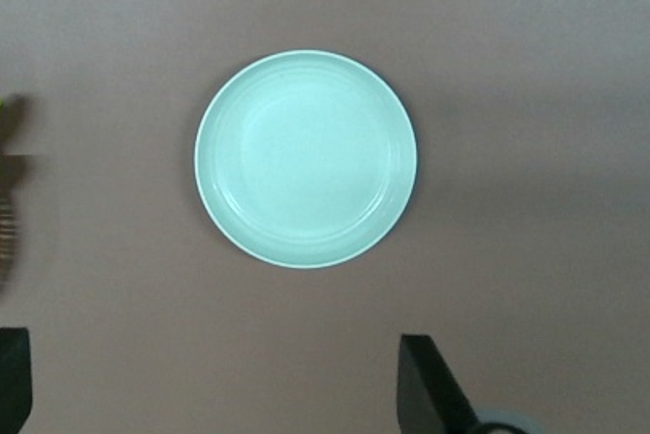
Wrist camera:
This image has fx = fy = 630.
The pale mint-green plate seen at (305, 141) has a width of 8 inches.
